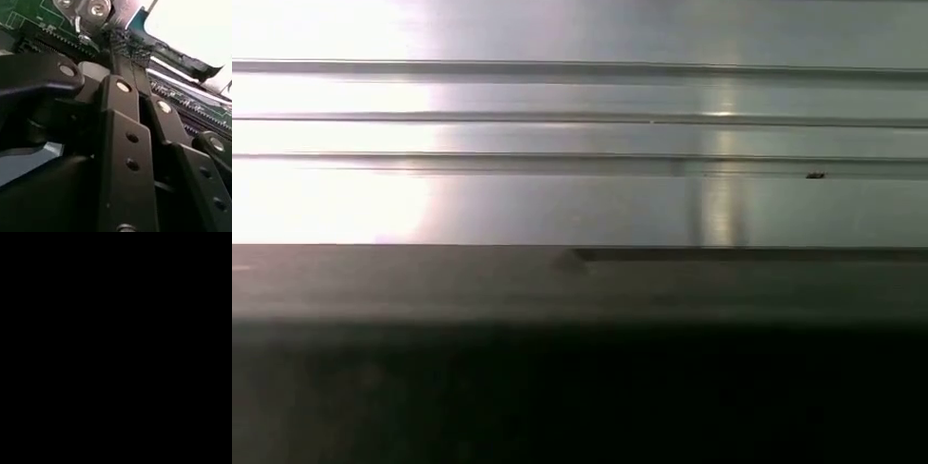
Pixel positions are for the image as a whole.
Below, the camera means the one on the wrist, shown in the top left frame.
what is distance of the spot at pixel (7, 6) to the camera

The camera is 144 mm from the spot at pixel (7, 6).

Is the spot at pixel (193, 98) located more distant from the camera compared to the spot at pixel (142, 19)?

yes

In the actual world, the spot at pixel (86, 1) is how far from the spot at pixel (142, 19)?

roughly 22 mm

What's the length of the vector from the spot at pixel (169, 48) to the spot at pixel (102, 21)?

I get 30 mm.

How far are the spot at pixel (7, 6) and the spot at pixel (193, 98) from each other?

They're about 90 mm apart.

